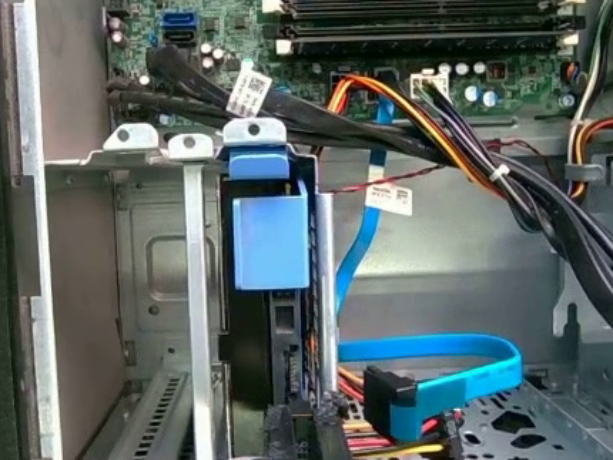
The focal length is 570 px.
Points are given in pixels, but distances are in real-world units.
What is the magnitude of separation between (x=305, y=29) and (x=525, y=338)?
0.211 m

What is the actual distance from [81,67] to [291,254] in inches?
5.98

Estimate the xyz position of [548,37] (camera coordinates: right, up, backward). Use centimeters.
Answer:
(11.5, 9.2, -27.4)

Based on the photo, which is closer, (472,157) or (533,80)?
(472,157)

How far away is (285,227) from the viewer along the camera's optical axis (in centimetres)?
15.9

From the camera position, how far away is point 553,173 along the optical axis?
311 millimetres

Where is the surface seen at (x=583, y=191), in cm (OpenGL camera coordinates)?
(13.3, 1.9, -28.0)

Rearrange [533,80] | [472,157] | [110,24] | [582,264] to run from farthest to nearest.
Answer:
[533,80]
[110,24]
[472,157]
[582,264]

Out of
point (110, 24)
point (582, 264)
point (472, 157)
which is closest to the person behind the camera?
point (582, 264)

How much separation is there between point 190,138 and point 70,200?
0.346ft

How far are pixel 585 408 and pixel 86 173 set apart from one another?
0.275 metres

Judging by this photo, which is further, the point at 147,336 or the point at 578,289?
the point at 147,336

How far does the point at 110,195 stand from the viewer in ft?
0.979

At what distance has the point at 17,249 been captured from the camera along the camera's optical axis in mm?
141

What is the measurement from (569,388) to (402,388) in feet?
0.662

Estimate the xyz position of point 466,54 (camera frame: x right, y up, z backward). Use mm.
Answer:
(82, 90, -293)

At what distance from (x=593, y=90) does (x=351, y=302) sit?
6.62 inches

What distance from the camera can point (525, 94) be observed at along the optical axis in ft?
0.990

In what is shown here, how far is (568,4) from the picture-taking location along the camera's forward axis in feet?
0.941

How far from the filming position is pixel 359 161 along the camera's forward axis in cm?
26.9

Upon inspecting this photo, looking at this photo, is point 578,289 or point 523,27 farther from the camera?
point 523,27

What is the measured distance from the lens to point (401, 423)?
0.537 ft

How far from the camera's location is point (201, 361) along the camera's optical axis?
0.163m
